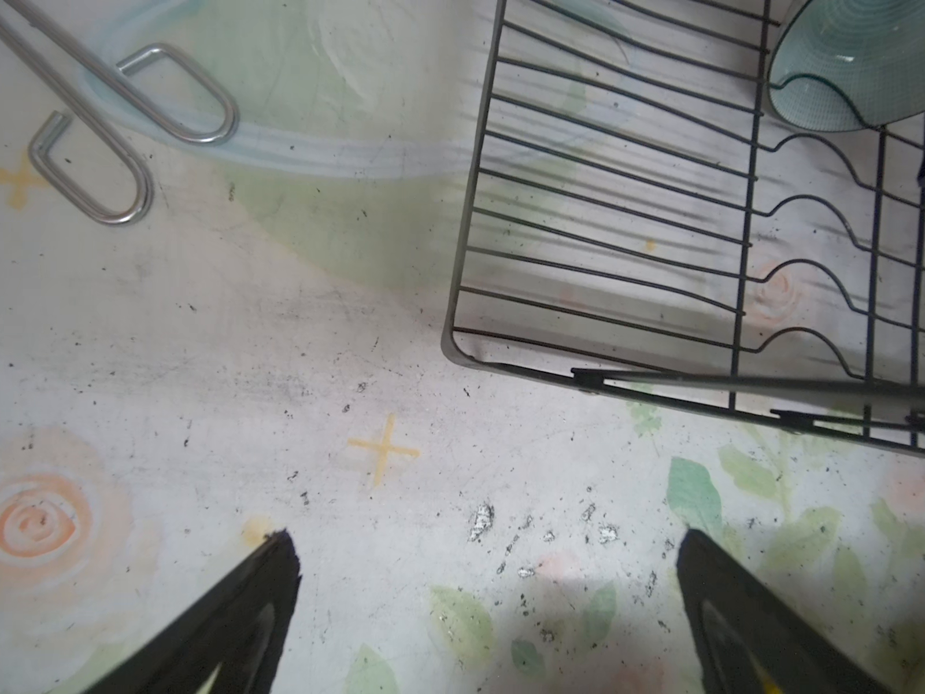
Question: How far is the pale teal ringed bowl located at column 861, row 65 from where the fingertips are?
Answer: 0.315 metres.

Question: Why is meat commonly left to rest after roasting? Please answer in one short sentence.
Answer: Resting helps the meat retain its juices when it is carved.

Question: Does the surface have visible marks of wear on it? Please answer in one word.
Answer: Yes

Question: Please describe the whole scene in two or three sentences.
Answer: A pale, scuffed surface decorated with leaves, swirls and yellow crosses fills the view. A dark wire rack stands at the upper right with a pale teal, ringed piece of crockery in it, and two bent, shiny metal rods are at the upper left. Two dark gripper fingers extend into view from the bottom edge.

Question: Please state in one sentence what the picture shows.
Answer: The picture shows a dark wire rack holding a pale teal piece of crockery on a worn, pale surface with a painted-looking floral pattern, with bent metal rods at the upper left and two dark gripper fingers at the bottom.

